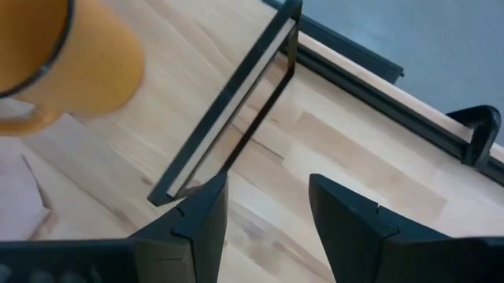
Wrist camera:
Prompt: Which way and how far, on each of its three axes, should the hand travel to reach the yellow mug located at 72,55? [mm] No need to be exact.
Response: left 124 millimetres, then up 51 millimetres, then forward 75 millimetres

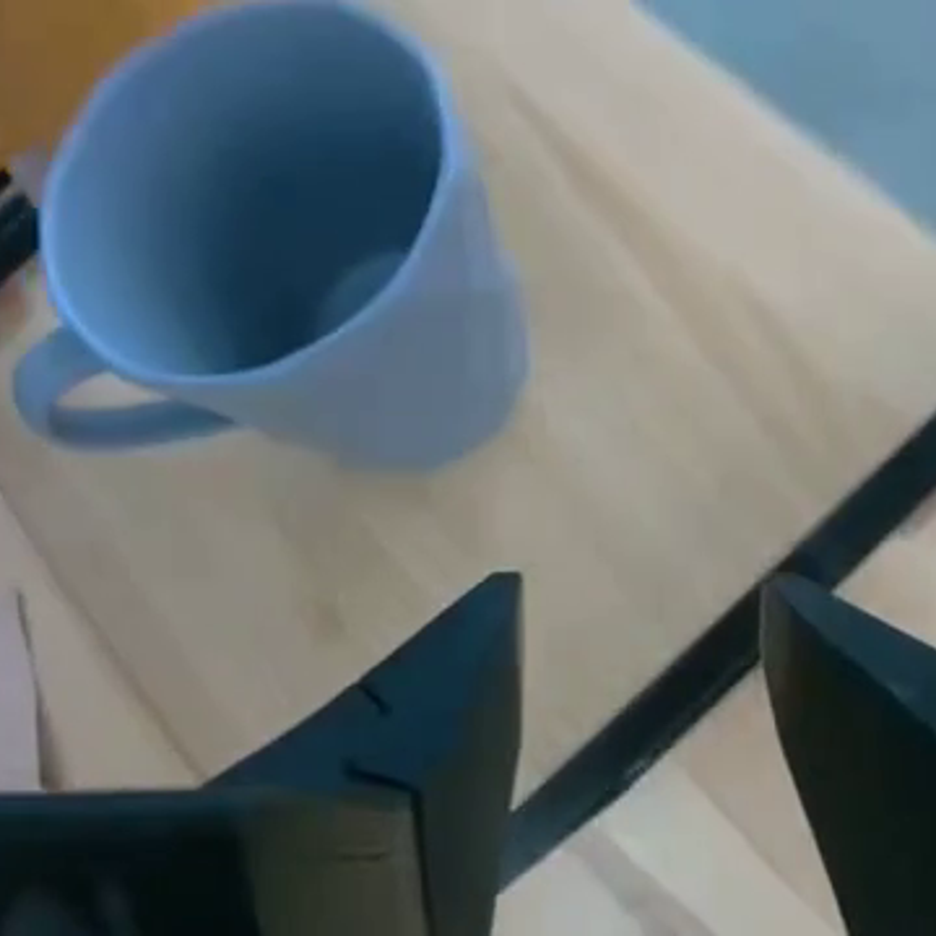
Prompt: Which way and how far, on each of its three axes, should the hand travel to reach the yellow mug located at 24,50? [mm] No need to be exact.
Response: left 178 millimetres, then up 85 millimetres, then forward 181 millimetres

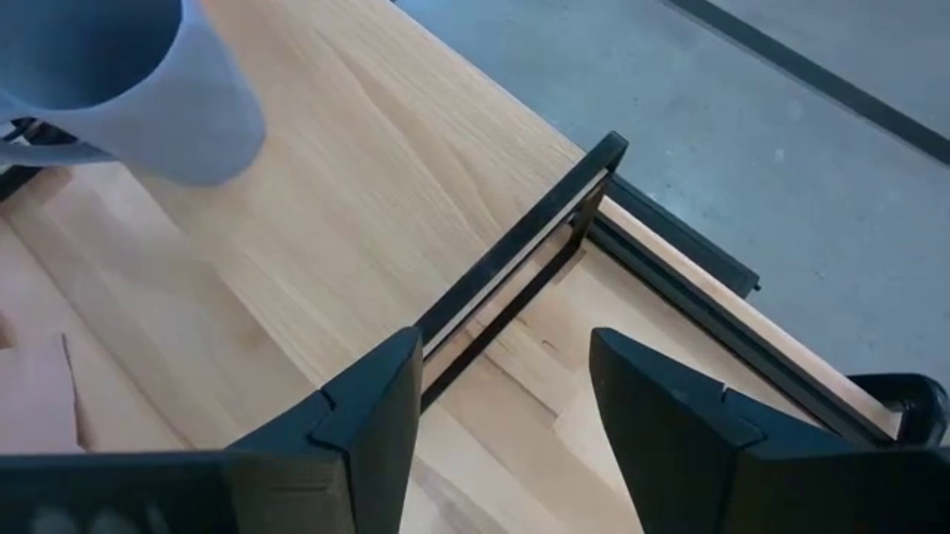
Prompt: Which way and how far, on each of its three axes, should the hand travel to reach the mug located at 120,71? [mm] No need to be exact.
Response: left 196 millimetres, then up 64 millimetres, then forward 175 millimetres

